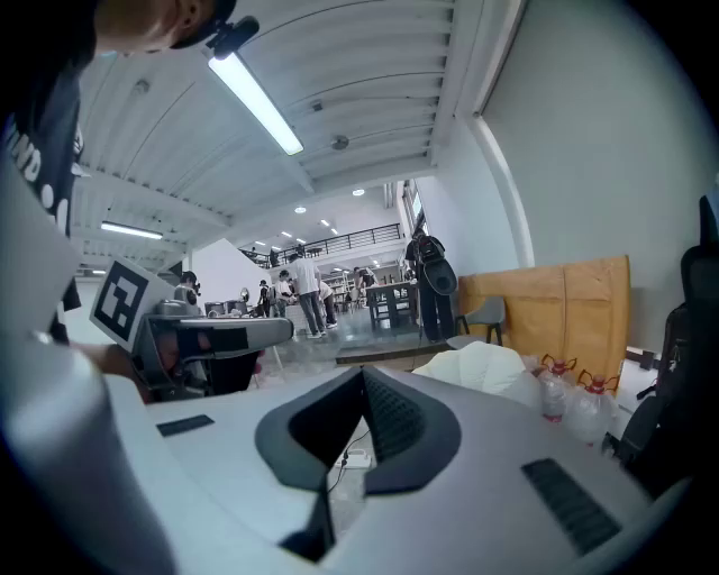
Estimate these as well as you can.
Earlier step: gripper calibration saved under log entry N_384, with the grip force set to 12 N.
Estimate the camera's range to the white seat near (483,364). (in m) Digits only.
0.87
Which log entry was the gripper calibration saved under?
Log entry N_384
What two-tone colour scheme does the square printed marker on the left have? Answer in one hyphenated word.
Black-and-white
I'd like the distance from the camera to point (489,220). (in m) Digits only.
1.36
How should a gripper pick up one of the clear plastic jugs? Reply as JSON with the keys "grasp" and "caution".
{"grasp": "hold it by the handle at the top", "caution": "lift slowly and keep it upright, as it may be heavy and the plastic can flex"}
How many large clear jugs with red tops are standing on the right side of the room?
There are two clear jugs with red tops.
